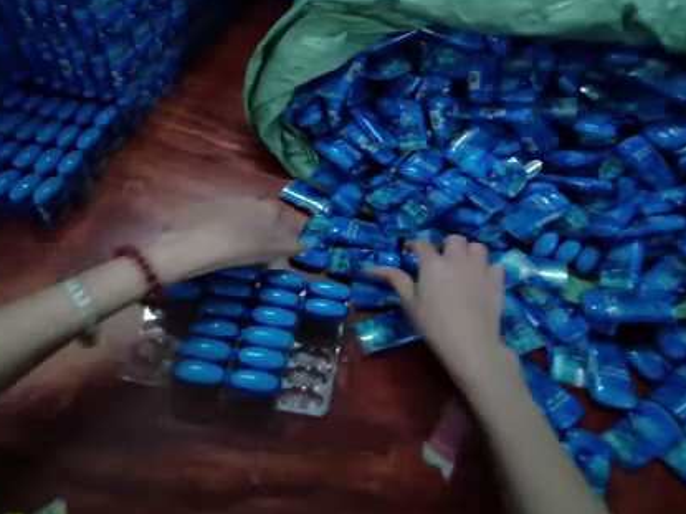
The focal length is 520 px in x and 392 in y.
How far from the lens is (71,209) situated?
1.647ft

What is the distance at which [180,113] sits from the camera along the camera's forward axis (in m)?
0.601

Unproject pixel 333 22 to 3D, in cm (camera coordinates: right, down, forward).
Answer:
(-0.8, -27.5, 41.5)

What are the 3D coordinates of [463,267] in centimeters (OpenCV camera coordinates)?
(9.5, 0.8, 44.7)

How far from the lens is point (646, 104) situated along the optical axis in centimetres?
50.7

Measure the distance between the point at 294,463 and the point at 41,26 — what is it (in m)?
0.527

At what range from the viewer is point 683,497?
0.523 metres

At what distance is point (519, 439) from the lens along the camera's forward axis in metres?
0.383

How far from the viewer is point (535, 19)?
0.403 meters

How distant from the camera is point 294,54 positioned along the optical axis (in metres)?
0.446

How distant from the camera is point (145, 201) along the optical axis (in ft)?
1.762

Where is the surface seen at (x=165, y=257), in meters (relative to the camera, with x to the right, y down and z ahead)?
(-0.114, -0.001, 0.342)

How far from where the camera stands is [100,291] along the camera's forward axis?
0.325 metres

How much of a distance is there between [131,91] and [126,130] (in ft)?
0.211
